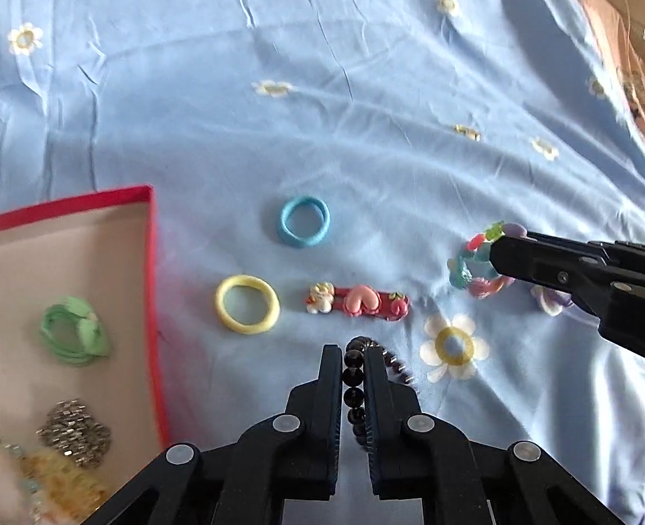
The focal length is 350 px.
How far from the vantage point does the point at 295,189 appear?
0.254 meters

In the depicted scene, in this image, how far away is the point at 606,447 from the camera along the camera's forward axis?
133 millimetres

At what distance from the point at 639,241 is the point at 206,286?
0.434 m

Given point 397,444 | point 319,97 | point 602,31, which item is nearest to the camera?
point 397,444

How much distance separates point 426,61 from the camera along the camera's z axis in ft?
1.340

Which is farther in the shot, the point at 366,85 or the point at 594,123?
the point at 594,123

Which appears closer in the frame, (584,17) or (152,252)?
(152,252)

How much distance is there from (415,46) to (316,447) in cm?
49.8

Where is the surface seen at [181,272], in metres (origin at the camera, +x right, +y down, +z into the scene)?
(-0.090, 0.006, 0.209)

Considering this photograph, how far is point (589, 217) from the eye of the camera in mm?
276

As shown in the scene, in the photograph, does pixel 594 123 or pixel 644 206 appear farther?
pixel 594 123

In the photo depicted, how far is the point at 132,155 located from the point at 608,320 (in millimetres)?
328

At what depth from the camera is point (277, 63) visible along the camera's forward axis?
1.172 ft

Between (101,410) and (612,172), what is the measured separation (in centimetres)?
67.2

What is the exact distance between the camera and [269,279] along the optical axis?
0.697 feet

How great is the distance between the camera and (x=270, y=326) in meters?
0.191

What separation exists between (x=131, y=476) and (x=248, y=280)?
132 mm

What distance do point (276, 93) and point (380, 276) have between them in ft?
0.762

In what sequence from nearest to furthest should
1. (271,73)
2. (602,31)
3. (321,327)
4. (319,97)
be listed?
(321,327) < (319,97) < (271,73) < (602,31)

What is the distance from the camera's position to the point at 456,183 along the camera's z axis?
266 mm

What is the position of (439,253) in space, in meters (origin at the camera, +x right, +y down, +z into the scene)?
(0.082, -0.007, 0.234)

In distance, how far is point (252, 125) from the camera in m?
0.291

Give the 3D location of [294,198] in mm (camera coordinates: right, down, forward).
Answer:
(-20, -46, 246)
